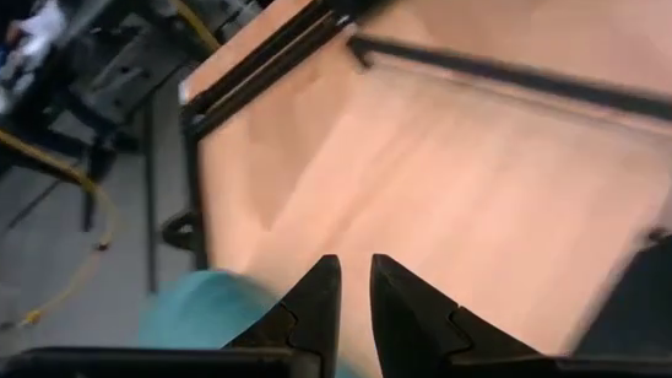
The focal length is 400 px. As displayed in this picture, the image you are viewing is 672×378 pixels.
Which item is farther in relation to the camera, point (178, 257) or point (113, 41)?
point (113, 41)

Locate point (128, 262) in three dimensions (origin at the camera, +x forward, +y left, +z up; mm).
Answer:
(2349, 1271, -446)

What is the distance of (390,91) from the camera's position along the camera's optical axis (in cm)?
48.3

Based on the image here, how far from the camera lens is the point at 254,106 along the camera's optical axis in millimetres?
636

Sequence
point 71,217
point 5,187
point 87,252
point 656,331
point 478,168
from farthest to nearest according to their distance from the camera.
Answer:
point 5,187 > point 71,217 > point 87,252 > point 478,168 > point 656,331

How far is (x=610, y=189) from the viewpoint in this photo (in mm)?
328

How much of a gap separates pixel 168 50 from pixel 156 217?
1.40 m

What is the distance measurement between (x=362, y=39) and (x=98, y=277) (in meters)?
2.60

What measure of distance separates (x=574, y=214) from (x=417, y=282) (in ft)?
1.01

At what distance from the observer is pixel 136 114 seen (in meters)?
3.00

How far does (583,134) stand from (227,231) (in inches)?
17.28

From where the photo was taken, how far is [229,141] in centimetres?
63.9

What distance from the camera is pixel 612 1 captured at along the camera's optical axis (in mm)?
384

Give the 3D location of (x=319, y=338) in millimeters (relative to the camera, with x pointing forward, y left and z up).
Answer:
(61, 3, -23)

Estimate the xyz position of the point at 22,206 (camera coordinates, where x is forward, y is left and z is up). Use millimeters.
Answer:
(3627, 2997, -168)

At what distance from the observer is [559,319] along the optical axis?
0.981 feet

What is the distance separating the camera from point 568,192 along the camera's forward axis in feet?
1.12

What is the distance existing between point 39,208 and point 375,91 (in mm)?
3962

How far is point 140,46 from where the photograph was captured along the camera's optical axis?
124.37 inches

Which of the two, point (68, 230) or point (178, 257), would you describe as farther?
point (68, 230)

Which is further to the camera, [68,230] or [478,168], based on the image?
[68,230]

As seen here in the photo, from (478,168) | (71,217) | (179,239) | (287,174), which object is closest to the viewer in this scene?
(478,168)

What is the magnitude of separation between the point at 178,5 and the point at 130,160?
3.837ft
